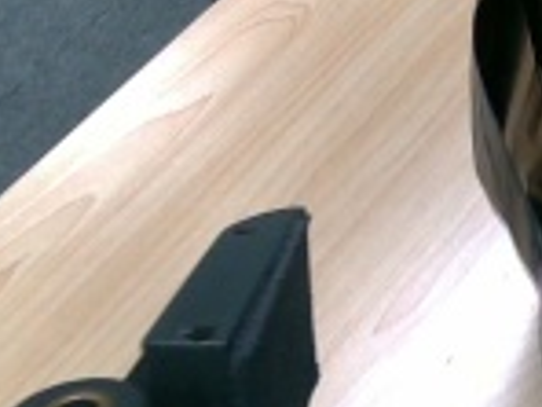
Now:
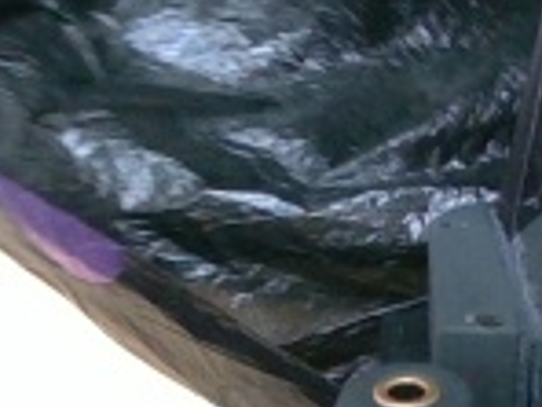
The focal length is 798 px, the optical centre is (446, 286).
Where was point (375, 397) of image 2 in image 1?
on the gripper
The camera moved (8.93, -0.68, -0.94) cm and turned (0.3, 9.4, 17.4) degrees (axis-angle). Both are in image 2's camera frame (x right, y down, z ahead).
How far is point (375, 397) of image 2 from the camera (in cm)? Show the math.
In image 1: it moves with the camera, so can't triangulate
Estimated depth ≈ 7.9 cm
